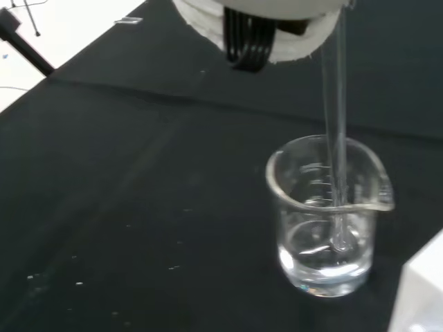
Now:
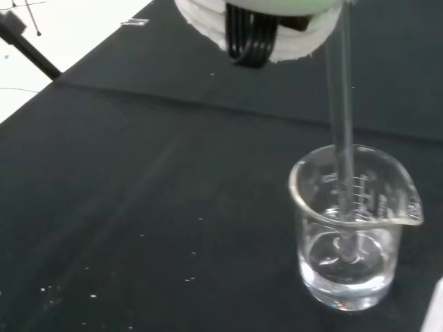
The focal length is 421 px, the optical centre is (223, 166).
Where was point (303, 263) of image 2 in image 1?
[283, 252]
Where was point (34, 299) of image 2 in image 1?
[21, 286]
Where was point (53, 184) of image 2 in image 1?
[43, 176]
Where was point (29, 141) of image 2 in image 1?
[21, 135]
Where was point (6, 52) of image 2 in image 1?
[4, 52]
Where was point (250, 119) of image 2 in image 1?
[238, 115]
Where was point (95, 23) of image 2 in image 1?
[94, 24]
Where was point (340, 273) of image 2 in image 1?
[319, 261]
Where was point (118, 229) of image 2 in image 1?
[106, 220]
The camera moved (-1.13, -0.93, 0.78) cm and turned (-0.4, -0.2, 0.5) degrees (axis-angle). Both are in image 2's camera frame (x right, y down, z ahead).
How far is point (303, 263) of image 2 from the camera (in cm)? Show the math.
Same point in image 1: (283, 252)
Lens distortion: small
Corrected for the turn = (283, 252) rotated by (0.4, 0.2, -0.5) degrees = (285, 248)
Disparity in x = 285 - 303 = -18 px
Pixels from centre = 285 - 223 = 62 px
Depth = (focal length * move right - pixels from centre * move ahead) / disparity = (421 * (-1.13) - 62 * 0.78) / (-18) = (-475.73 - 48.36) / (-18) = -524.09 / (-18) = 29.1 cm
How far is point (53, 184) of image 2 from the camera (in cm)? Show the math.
Same point in image 1: (43, 176)
Lens distortion: small
Corrected for the turn = (43, 176) rotated by (0.4, 0.2, -0.5) degrees = (45, 175)
Disparity in y = 175 - 184 = -9 px, too small to triangulate
Depth ~ 44.2 cm
